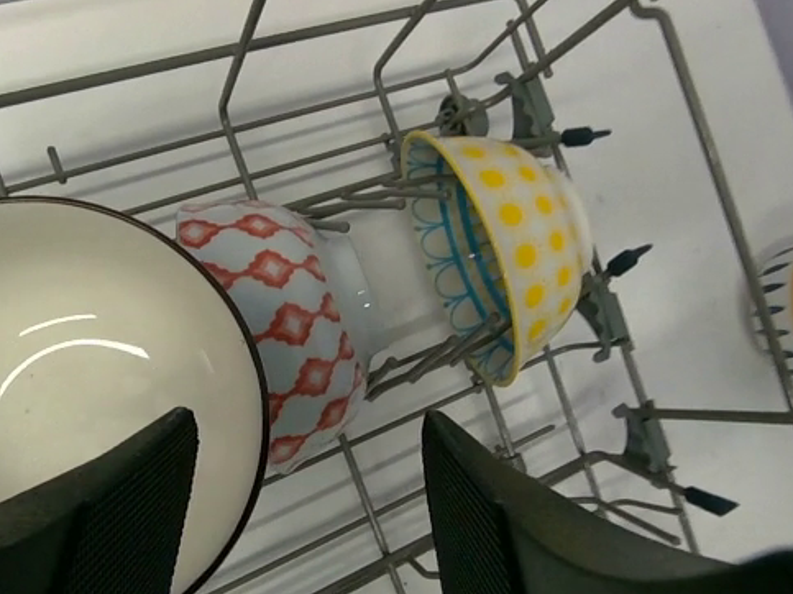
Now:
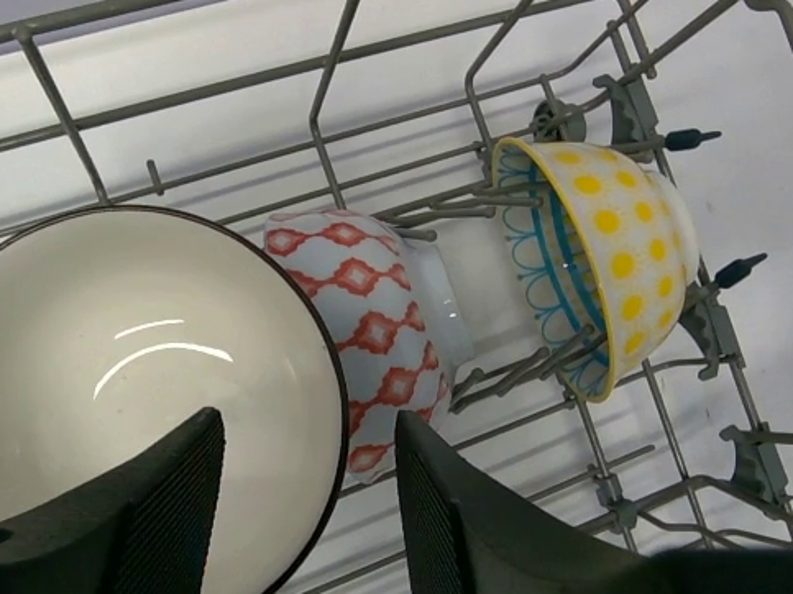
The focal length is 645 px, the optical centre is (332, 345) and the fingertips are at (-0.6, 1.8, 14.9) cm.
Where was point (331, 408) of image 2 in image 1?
[251, 400]
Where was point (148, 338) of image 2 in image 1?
[56, 335]
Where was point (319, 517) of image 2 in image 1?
[242, 510]
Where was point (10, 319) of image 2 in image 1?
out of view
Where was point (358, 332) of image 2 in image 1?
[275, 324]
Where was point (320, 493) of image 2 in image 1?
[243, 485]
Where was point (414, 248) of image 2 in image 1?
[327, 239]
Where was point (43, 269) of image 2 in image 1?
out of view
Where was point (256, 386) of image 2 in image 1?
[173, 381]
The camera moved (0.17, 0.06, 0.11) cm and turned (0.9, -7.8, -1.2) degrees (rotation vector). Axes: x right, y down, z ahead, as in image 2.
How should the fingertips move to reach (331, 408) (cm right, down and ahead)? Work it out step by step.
Same point in image 1: (251, 400)
Lens distortion: small
Corrected for the turn = (251, 400) rotated by (-0.9, 7.8, 1.2) degrees = (338, 409)
Parallax in x = 338 - 331 = 7 px, too small to triangulate
Depth by eye ~ 16.5 cm
Right of the camera = (x - centre x) * depth / focal length = (331 - 332) * 16.5 / 645 = 0.0 cm
Down from the camera = (y - centre y) * depth / focal length = (408 - 345) * 16.5 / 645 = 1.6 cm
Offset = (right, down, depth) - fingertips = (0.0, 1.6, 16.5) - (-0.6, 1.8, 14.9) = (0.6, -0.2, 1.6) cm
If I closed now, would that point be between the fingertips? maybe
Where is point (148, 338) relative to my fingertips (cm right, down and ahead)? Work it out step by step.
Same point in image 1: (56, 335)
Lens distortion: small
Corrected for the turn = (56, 335) rotated by (-0.9, 7.8, 1.2) degrees = (155, 341)
Parallax in x = 155 - 148 = 7 px, too small to triangulate
Depth by eye ~ 18.7 cm
Right of the camera = (x - centre x) * depth / focal length = (148 - 332) * 18.7 / 645 = -5.3 cm
Down from the camera = (y - centre y) * depth / focal length = (338 - 345) * 18.7 / 645 = -0.2 cm
Offset = (right, down, depth) - fingertips = (-5.3, -0.2, 18.7) - (-0.6, 1.8, 14.9) = (-4.7, -2.0, 3.8) cm
If I closed now, would that point be between the fingertips? no
